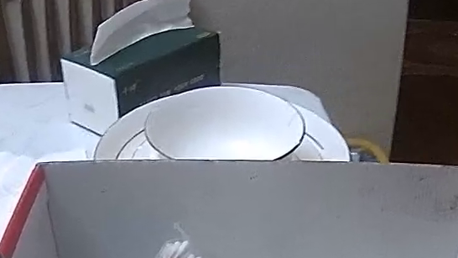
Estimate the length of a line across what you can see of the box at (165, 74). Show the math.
Physical size ≈ 16.2 cm
Edges: (67, 96), (219, 63)
Size in pixels = √((219 - 67)² + (96 - 63)²) = 156 px
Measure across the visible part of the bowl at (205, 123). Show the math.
Physical size ≈ 11.7 cm
Edges: (145, 121), (304, 125)
Size in pixels = √((304 - 145)² + (125 - 121)²) = 159 px
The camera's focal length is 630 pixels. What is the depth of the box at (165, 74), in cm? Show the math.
Distance from the camera = focal length · physical size / size in pixels = 630 · 16.2 / 156 = 65.4 cm
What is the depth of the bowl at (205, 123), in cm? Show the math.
Distance from the camera = focal length · physical size / size in pixels = 630 · 11.7 / 159 = 46.4 cm
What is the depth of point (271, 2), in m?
1.289
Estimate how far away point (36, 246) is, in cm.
37.2
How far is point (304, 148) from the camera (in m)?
0.513
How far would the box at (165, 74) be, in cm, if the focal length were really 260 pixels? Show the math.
Distance from the camera = focal length · physical size / size in pixels = 260 · 16.2 / 156 = 27.0 cm
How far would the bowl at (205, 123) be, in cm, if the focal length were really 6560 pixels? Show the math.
Distance from the camera = focal length · physical size / size in pixels = 6560 · 11.7 / 159 = 482.7 cm
